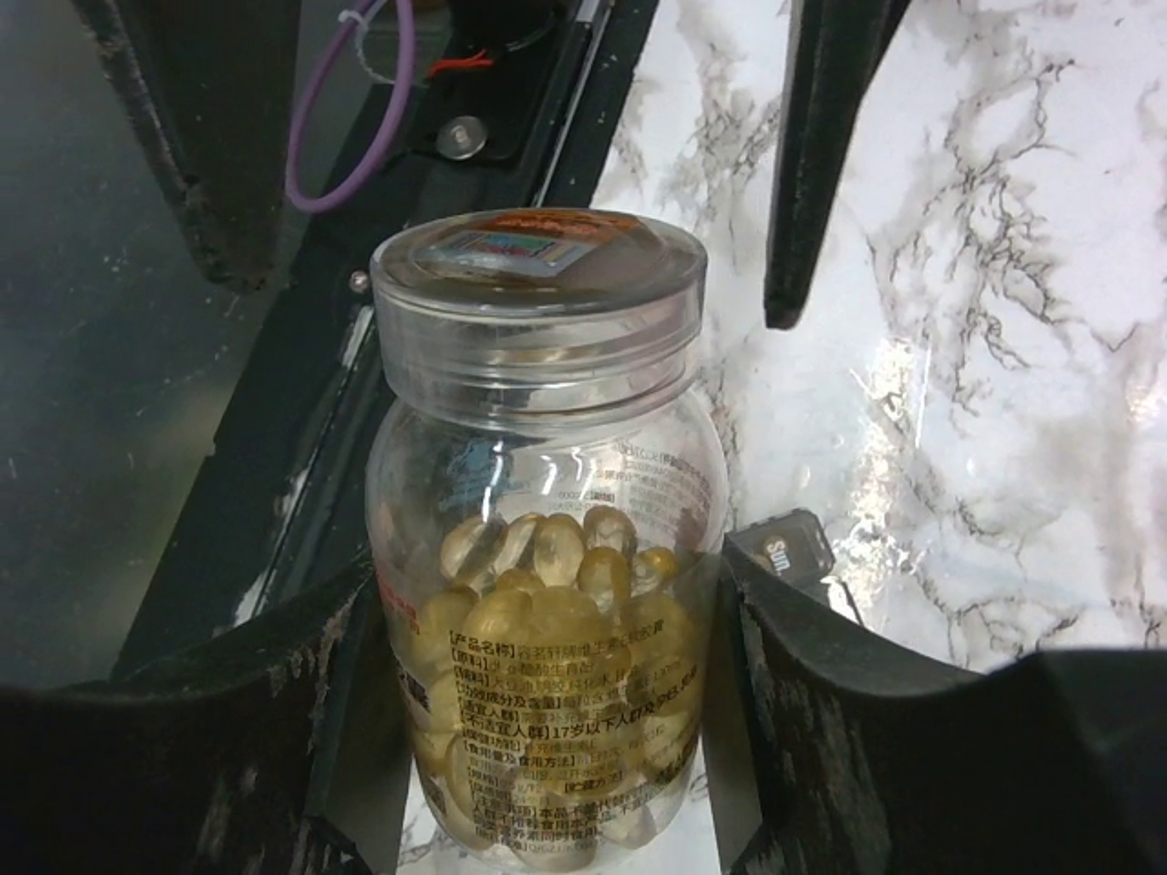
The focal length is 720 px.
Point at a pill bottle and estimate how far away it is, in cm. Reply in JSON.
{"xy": [544, 487], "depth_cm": 9.0}
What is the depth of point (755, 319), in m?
0.341
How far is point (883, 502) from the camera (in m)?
0.303
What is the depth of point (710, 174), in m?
0.373
